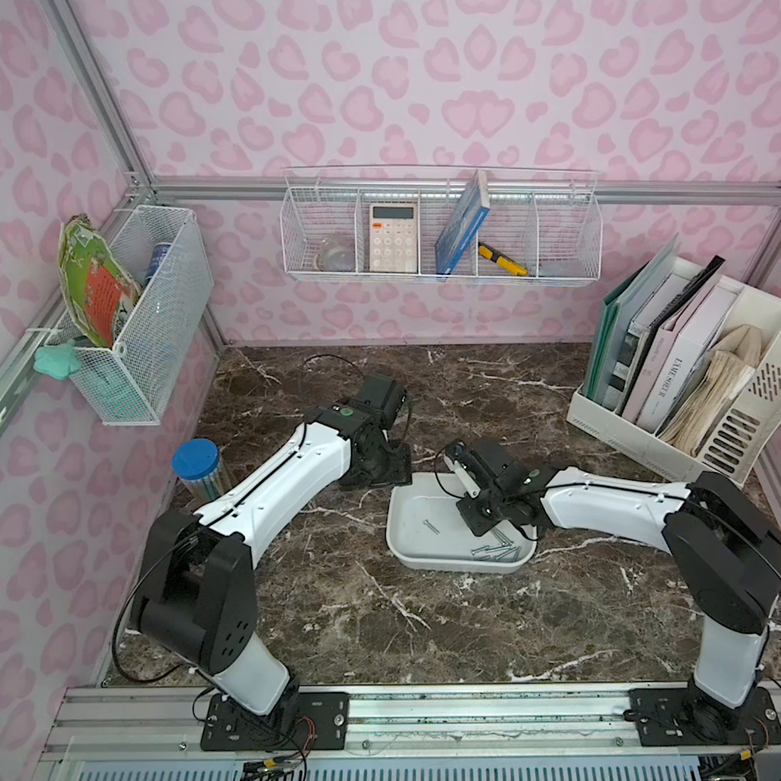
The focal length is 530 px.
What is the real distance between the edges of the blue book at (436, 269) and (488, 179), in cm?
19.1
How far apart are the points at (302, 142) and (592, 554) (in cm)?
87.6
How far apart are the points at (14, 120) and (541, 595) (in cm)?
101.9
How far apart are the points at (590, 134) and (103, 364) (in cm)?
85.0
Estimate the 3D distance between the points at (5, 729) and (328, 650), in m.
0.408
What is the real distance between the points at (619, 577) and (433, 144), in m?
0.811
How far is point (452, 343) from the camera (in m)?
1.234
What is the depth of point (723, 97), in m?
0.870
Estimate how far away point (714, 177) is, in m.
0.971
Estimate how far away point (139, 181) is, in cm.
92.9
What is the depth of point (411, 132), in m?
0.920
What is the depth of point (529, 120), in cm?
90.4
